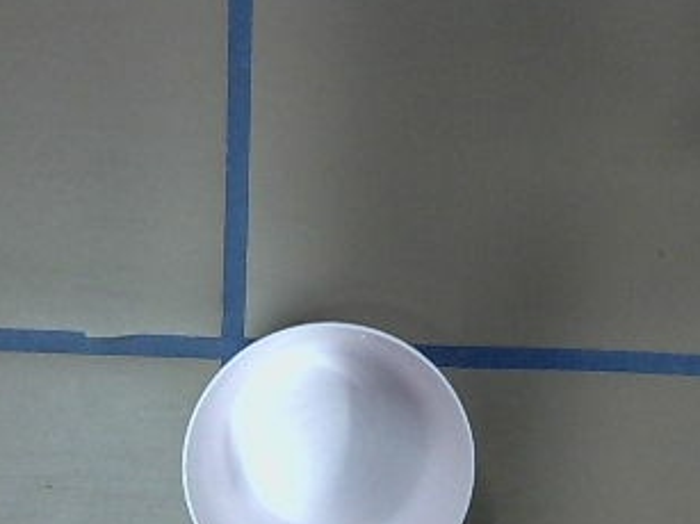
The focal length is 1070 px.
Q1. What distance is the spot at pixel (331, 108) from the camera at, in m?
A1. Approximately 0.473m.

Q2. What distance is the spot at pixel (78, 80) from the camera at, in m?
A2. Approximately 0.472m.

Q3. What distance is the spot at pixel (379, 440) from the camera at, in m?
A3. Approximately 0.481m.

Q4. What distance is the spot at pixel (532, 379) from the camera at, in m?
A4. Approximately 0.485m.

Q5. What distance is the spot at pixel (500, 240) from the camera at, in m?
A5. Approximately 0.479m.

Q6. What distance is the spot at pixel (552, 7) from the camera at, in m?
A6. Approximately 0.469m.

